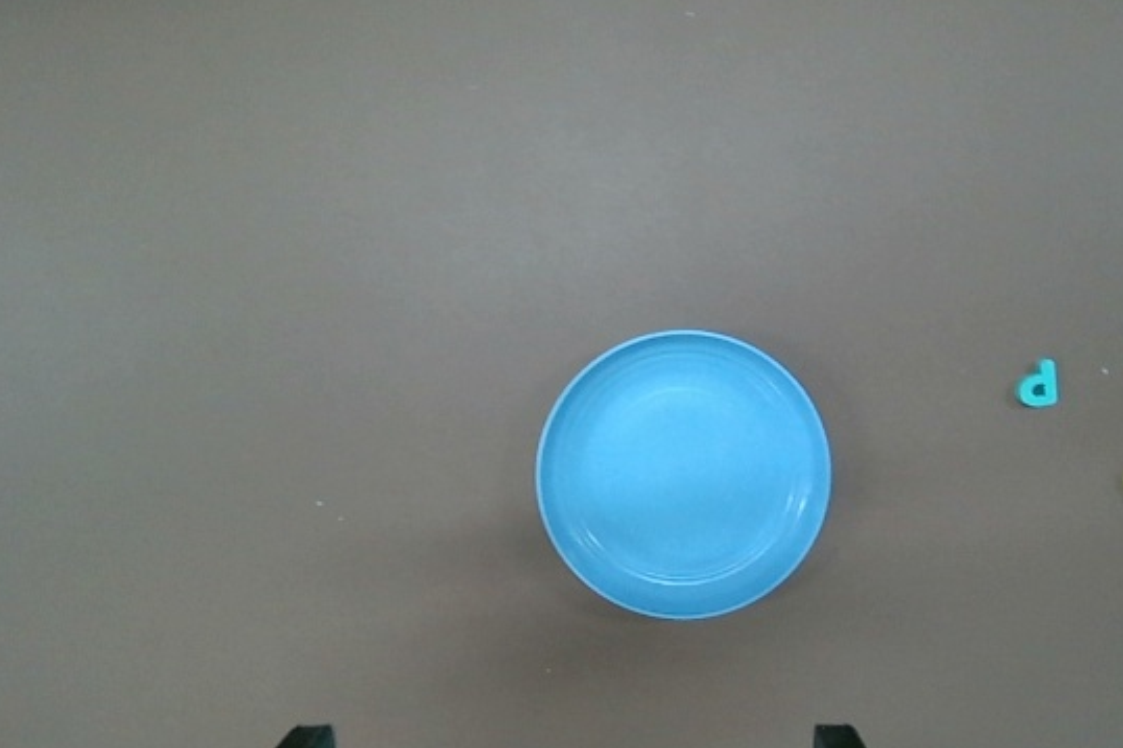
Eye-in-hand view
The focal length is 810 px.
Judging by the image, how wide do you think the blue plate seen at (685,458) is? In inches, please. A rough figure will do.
Looks like 8 inches.
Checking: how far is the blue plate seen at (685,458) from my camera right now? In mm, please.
Approximately 561 millimetres.
